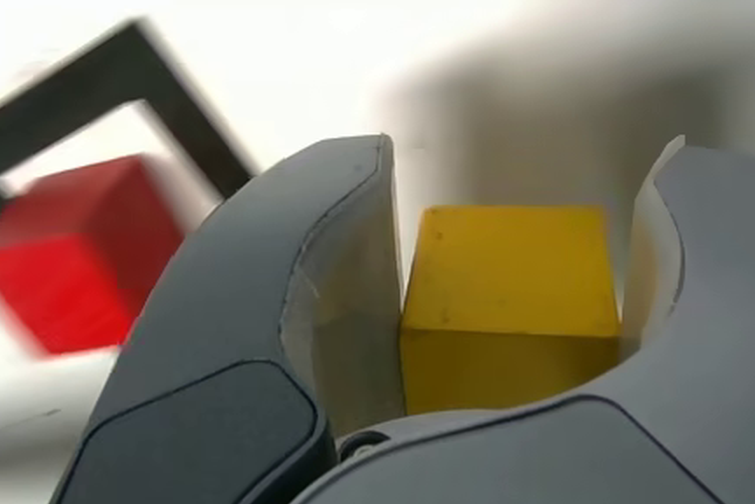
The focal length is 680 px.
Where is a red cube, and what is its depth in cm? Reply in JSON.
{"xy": [76, 252], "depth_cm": 17.5}
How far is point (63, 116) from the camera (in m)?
0.199
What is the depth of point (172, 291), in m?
0.086
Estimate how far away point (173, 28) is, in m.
0.180
